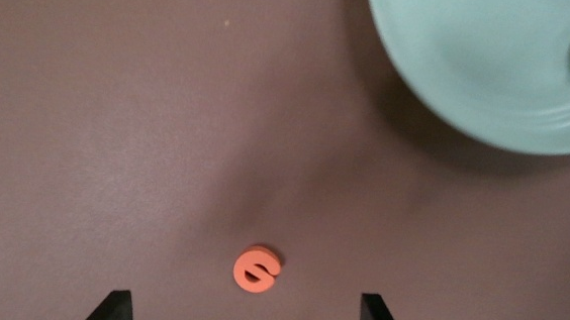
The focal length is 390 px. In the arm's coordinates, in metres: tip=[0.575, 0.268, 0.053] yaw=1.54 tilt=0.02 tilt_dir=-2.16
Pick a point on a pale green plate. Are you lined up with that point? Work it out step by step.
Pale green plate: pixel (478, 17)
Where the gripper would land: (257, 254)
Error right in the image ~ 0.121 m
Error up in the image ~ 0.129 m
Image right, in the arm's axes = (cos(yaw), sin(yaw)) = (cos(1.54), sin(1.54)) = (0.031, 1.000)
Image up, in the arm's axes = (-sin(yaw), cos(yaw)) = (-1.000, 0.031)
Move = error right * image right + error up * image up = 0.121 * (0.031, 1.000) + 0.129 * (-1.000, 0.031) = (-0.125, 0.125) m
Goal = tip + move = (0.575, 0.268) + (-0.125, 0.125) = (0.450, 0.393) m
Length of the move = sqrt((-0.125)**2 + 0.125**2) = 0.177 m
Lined up (within 0.02 m)? 0.177 >= 0.02, so no
